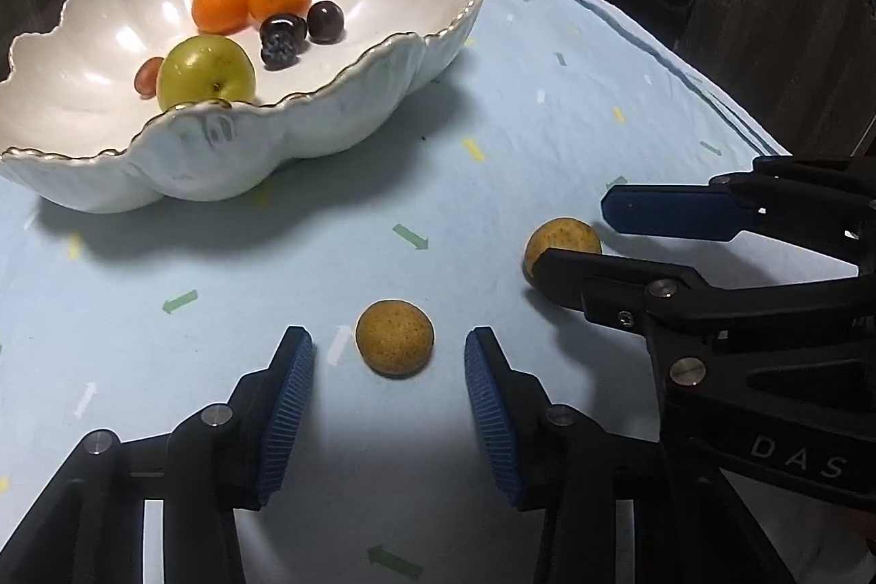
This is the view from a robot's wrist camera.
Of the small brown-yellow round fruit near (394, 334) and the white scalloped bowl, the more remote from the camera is the white scalloped bowl.
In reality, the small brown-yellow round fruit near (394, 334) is 0.02 meters wide.
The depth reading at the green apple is 0.16 meters.
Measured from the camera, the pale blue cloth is 0.22 meters away.
